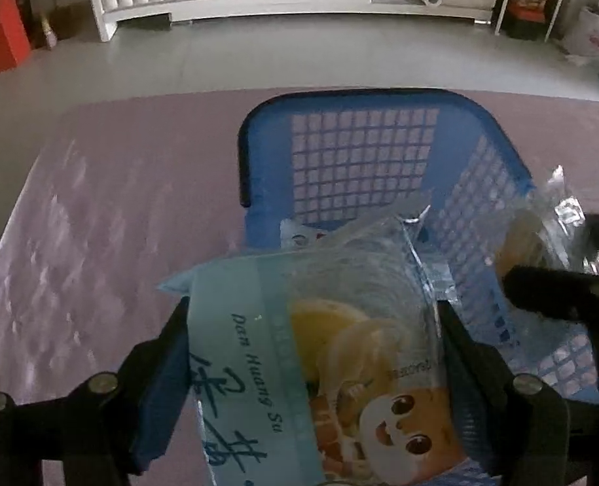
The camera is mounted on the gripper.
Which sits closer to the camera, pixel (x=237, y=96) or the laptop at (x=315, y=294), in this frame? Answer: not visible
At what distance from the camera does pixel (x=490, y=11) appear (meters)? Answer: 1.385 metres
Between pixel (x=213, y=199) and the blue plastic basket at (x=372, y=152), how far is it (meters)? Answer: 0.153 metres
